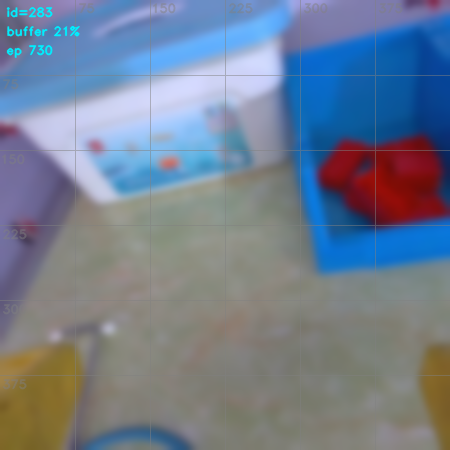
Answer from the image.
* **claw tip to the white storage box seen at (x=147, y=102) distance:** 335 mm.
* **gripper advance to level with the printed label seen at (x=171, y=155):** 347 mm.
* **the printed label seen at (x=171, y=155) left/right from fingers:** 95 mm left.
